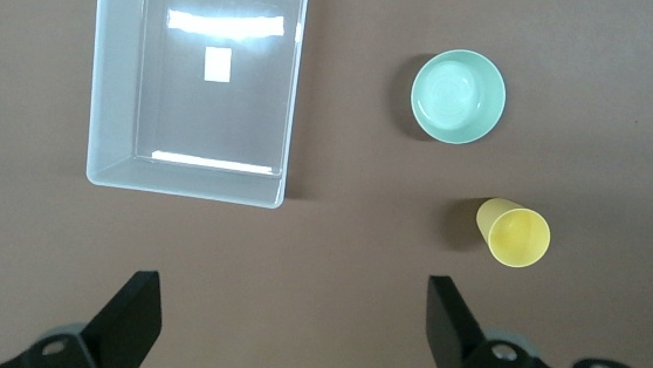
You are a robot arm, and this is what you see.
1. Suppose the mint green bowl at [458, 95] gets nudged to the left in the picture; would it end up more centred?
yes
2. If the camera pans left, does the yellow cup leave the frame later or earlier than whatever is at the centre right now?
earlier
